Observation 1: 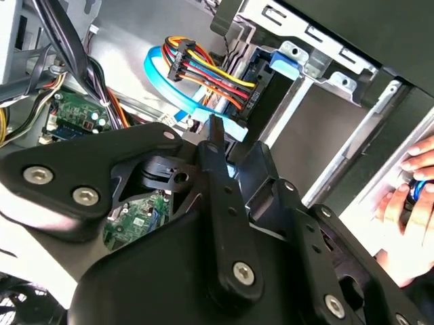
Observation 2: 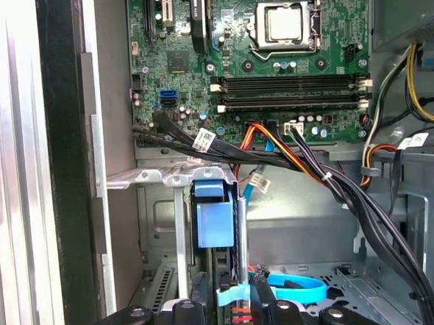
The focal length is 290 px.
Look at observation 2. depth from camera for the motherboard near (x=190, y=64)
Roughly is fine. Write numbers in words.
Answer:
two hundred ninety-eight millimetres
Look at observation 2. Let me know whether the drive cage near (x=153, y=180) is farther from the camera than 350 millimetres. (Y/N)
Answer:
N
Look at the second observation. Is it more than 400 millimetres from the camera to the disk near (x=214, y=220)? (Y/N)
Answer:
N
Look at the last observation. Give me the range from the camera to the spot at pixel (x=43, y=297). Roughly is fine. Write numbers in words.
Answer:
three hundred thirty-four millimetres
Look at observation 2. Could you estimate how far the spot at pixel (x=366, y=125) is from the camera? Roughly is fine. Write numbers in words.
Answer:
three hundred three millimetres
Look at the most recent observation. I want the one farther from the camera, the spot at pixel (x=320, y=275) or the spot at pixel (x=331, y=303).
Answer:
the spot at pixel (x=320, y=275)
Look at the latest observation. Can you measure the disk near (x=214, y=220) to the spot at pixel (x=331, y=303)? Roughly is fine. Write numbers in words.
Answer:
one hundred seventy-seven millimetres
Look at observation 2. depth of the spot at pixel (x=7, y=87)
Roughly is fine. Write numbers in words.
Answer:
three hundred fifteen millimetres
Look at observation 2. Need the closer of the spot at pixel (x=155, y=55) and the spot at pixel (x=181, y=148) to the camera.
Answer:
the spot at pixel (x=181, y=148)
